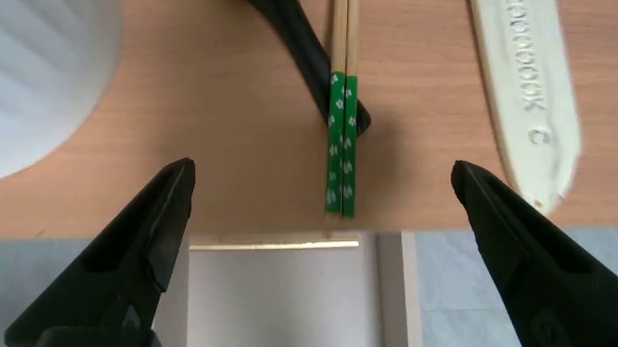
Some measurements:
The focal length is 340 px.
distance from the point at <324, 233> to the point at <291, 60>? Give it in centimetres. 9.9cm
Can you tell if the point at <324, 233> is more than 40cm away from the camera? no
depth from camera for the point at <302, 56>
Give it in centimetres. 18.5cm
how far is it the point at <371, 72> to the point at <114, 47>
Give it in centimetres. 14.4cm
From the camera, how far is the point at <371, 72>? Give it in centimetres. 19.8cm
